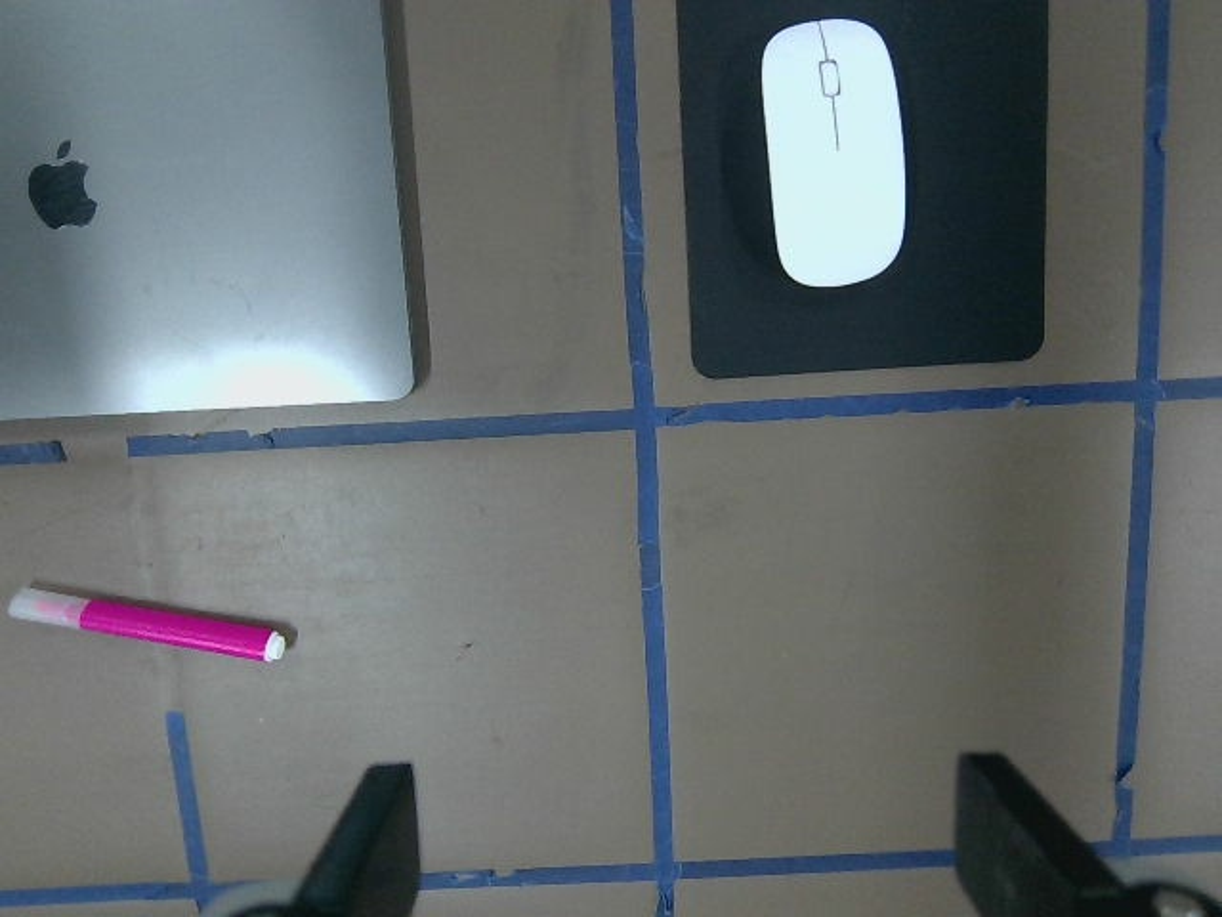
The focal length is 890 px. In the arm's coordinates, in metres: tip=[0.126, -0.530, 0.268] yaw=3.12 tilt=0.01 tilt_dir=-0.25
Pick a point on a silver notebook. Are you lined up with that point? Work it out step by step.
Silver notebook: pixel (201, 239)
Where the gripper would land: (648, 516)
Offset right in the image ≈ -0.201 m
Offset up in the image ≈ 0.135 m
Image right, in the arm's axes = (cos(yaw), sin(yaw)) = (cos(3.12), sin(3.12)) = (-1.000, 0.022)
Image up, in the arm's axes = (-sin(yaw), cos(yaw)) = (-0.022, -1.000)
Move = offset right × image right + offset up × image up = -0.201 × (-1.000, 0.022) + 0.135 × (-0.022, -1.000) = (0.198, -0.139) m
Goal = tip + move = (0.126, -0.530) + (0.198, -0.139) = (0.324, -0.669) m
Length of the move = √(0.198² + (-0.139)²) = 0.242 m
Lined up (within 0.02 m)? 0.242 ≥ 0.02, so no
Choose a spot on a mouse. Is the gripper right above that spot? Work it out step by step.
Mouse: pixel (833, 128)
Where the gripper would land: (648, 516)
Offset right in the image ≈ 0.081 m
Offset up in the image ≈ 0.171 m
Image right, in the arm's axes = (cos(yaw), sin(yaw)) = (cos(3.12), sin(3.12)) = (-1.000, 0.022)
Image up, in the arm's axes = (-sin(yaw), cos(yaw)) = (-0.022, -1.000)
Move = offset right × image right + offset up × image up = 0.081 × (-1.000, 0.022) + 0.171 × (-0.022, -1.000) = (-0.085, -0.169) m
Goal = tip + move = (0.126, -0.530) + (-0.085, -0.169) = (0.041, -0.699) m
Length of the move = √((-0.085)² + (-0.169)²) = 0.189 m
Lined up (within 0.02 m)? 0.189 ≥ 0.02, so no
